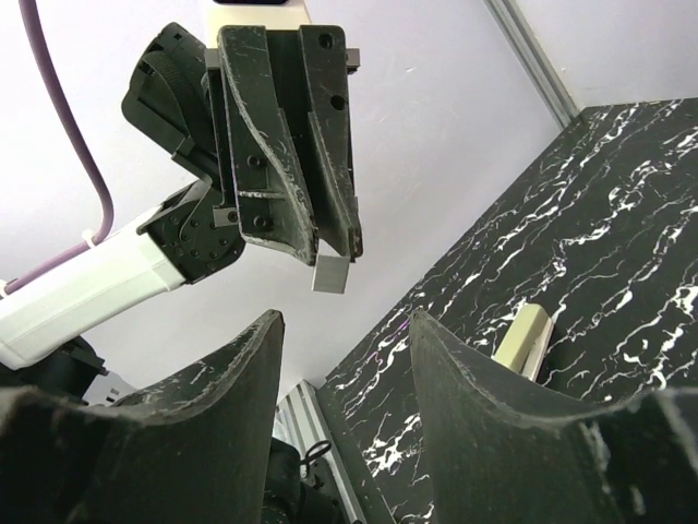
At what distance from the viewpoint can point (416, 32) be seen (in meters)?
0.712

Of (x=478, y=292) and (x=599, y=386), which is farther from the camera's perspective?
(x=478, y=292)

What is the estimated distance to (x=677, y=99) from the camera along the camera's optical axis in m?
0.637

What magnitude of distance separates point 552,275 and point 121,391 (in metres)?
0.538

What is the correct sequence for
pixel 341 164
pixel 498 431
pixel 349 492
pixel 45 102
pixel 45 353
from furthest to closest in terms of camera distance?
pixel 45 102 > pixel 349 492 > pixel 45 353 > pixel 341 164 > pixel 498 431

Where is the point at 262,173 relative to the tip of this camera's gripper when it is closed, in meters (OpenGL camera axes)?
(-0.043, 0.066, -0.063)

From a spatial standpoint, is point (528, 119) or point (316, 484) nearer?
point (316, 484)

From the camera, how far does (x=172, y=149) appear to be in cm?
30.0

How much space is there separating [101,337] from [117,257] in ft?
1.569

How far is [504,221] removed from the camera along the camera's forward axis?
733mm

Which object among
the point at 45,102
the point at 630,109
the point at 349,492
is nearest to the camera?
the point at 349,492

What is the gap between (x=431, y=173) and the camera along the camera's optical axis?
2.592ft

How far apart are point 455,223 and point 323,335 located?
1.098ft

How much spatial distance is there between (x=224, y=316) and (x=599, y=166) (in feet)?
2.187

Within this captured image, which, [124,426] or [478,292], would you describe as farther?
[478,292]

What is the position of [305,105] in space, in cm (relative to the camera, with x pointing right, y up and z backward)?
(-2.4, 8.0, -21.3)

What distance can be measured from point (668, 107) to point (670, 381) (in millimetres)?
468

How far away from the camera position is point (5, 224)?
2.067 feet

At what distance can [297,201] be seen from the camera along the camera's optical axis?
16.4cm

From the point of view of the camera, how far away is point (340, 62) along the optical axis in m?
0.204

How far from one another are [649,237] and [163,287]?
0.538m

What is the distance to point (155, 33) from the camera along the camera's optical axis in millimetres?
613

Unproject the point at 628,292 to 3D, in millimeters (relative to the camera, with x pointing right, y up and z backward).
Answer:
(312, -29, -479)

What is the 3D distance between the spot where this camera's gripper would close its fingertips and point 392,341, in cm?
58.7

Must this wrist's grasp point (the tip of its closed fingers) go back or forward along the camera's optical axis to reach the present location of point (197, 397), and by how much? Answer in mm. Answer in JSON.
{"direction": "back", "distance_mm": 75}

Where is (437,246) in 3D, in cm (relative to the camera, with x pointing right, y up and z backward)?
(16.4, 4.0, -83.2)

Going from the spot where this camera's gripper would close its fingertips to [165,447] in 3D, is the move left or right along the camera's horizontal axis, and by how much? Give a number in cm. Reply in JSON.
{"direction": "left", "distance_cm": 2.1}
